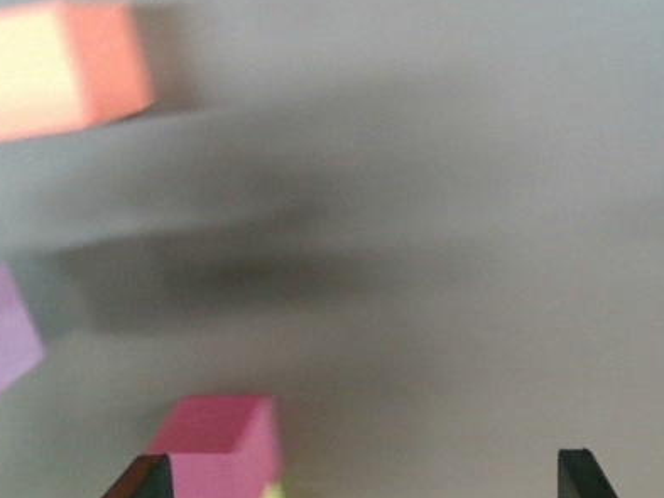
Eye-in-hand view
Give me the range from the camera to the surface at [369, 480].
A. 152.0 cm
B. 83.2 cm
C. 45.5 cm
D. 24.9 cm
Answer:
C
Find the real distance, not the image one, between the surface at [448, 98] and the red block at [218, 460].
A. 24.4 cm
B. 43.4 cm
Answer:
A
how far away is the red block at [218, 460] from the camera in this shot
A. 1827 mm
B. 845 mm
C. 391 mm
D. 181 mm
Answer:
C
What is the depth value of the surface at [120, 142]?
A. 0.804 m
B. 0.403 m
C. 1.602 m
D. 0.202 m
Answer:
B
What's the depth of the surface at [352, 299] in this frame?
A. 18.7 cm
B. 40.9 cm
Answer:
B
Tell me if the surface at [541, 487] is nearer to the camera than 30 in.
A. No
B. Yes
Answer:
B
